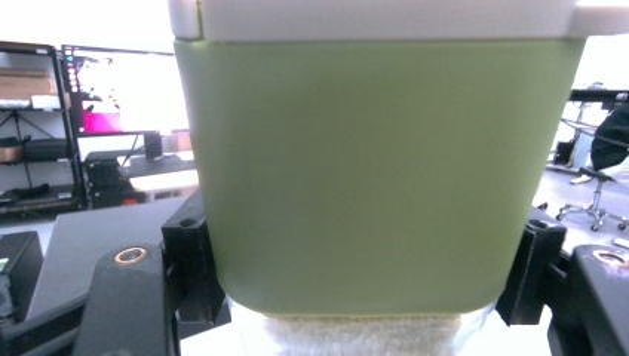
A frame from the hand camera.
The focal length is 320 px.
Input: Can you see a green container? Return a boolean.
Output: True
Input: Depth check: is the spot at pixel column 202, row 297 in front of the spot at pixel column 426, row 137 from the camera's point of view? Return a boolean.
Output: False
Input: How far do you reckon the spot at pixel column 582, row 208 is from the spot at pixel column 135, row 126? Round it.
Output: About 343 cm.
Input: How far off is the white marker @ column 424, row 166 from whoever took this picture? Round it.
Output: This image doesn't seem to have a white marker in it.
